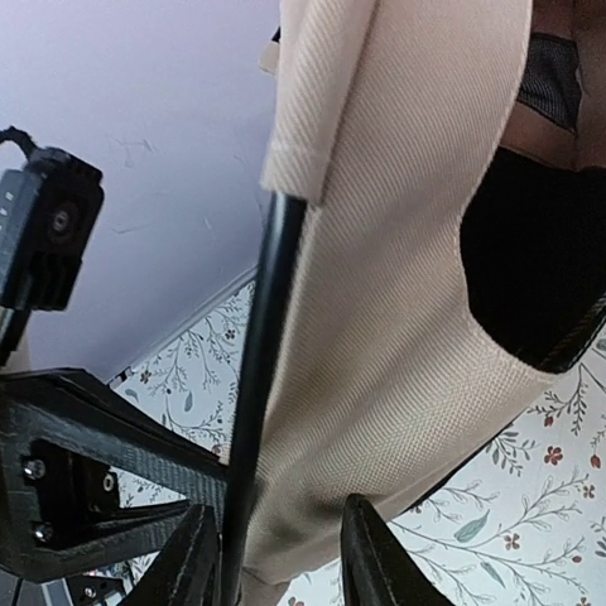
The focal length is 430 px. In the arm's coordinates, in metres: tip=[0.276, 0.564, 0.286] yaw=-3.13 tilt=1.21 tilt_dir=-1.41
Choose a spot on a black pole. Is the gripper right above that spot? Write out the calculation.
Black pole: at (287, 215)
Going straight down, the gripper lands at: (296, 530)
Error right in the image ≈ 0.025 m (as if seen from straight overhead; perspective puts the point's pixel left of the landing spot)
Error up in the image ≈ 0.030 m
Image right, in the arm's axes = (cos(yaw), sin(yaw)) = (cos(-3.13), sin(-3.13)) = (-1.000, -0.012)
Image up, in the arm's axes = (-sin(yaw), cos(yaw)) = (0.012, -1.000)
Move = error right × image right + error up × image up = 0.025 × (-1.000, -0.012) + 0.030 × (0.012, -1.000) = (-0.025, -0.030) m
Target = tip + move = (0.276, 0.564) + (-0.025, -0.030) = (0.251, 0.534) m
Distance to move = √((-0.025)² + (-0.030)²) = 0.039 m
Lined up (within 0.02 m)? 0.039 ≥ 0.02, so no
